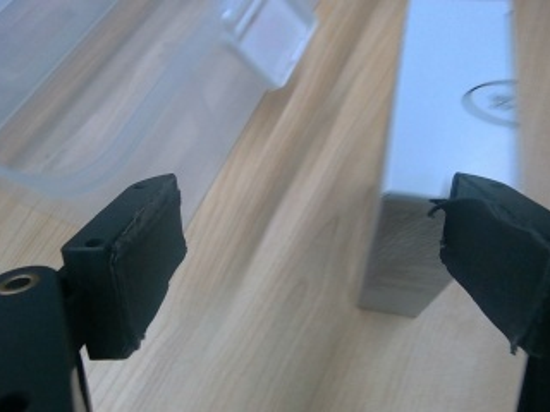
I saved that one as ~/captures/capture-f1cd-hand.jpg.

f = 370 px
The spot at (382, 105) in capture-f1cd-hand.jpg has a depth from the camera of 0.285 metres.
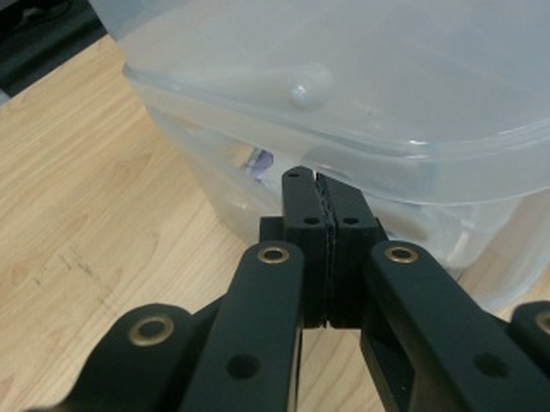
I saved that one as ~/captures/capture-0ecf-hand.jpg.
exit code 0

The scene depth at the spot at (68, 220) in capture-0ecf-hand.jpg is 0.281 metres.
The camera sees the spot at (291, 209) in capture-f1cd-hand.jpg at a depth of 0.254 metres.
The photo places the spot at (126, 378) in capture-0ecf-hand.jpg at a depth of 0.052 metres.
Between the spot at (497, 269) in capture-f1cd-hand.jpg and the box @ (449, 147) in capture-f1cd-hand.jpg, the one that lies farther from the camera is the box @ (449, 147) in capture-f1cd-hand.jpg.
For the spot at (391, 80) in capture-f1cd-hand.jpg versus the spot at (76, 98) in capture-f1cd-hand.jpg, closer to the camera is the spot at (391, 80) in capture-f1cd-hand.jpg.
